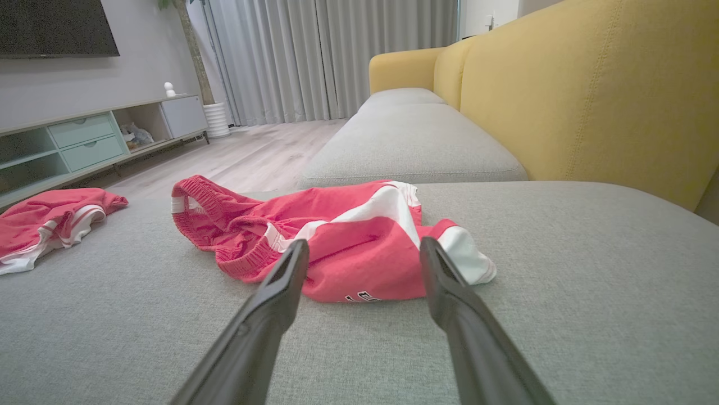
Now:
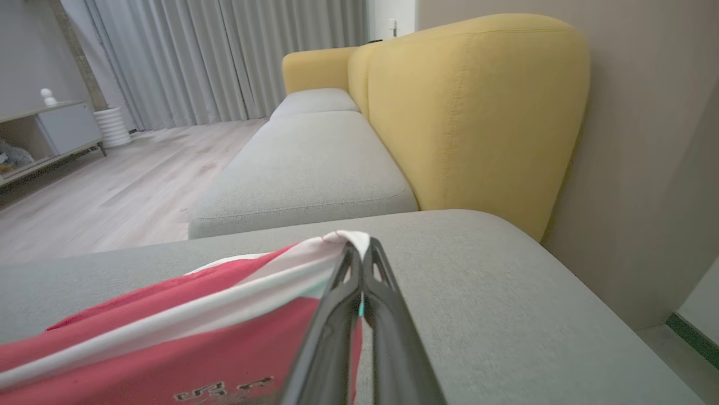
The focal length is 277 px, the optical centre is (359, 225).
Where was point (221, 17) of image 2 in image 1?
[316, 23]
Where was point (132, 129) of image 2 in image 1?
[230, 124]
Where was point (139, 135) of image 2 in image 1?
[235, 129]
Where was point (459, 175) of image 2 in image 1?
[594, 147]
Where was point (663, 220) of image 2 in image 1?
out of view
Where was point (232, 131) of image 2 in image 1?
[316, 128]
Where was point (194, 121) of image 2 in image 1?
[283, 119]
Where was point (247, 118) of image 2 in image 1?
[329, 118]
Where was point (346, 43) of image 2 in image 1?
[432, 46]
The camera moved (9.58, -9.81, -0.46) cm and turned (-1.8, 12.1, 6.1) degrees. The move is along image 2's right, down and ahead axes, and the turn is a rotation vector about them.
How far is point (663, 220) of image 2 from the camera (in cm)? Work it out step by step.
Same point in image 1: out of view, so can't triangulate
Depth ≈ 46.7 cm
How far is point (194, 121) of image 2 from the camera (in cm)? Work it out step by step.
Same point in image 1: (283, 119)
Lens distortion: small
Corrected for the turn = (283, 119) rotated by (1.8, -12.1, -6.1) degrees = (201, 112)
Shift in y = 112 - 121 = -9 px, too small to triangulate
Depth ≈ 339.5 cm
